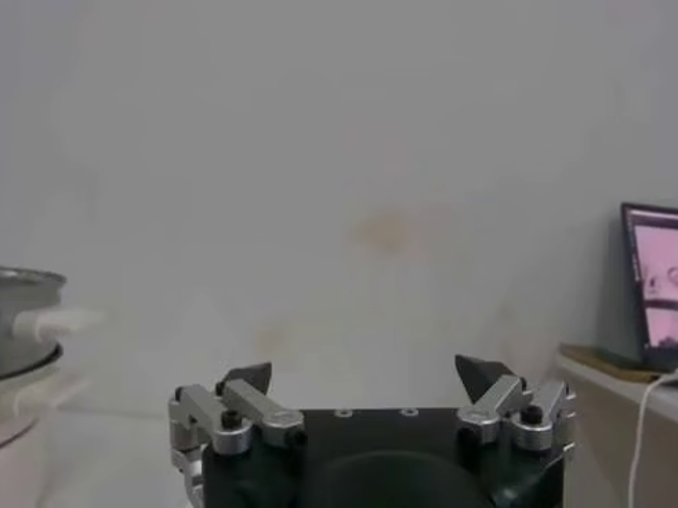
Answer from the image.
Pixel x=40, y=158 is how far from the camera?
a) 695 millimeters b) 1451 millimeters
a)
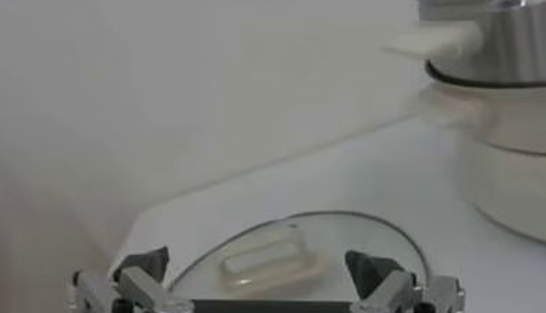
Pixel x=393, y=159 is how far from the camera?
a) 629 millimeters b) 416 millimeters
a)
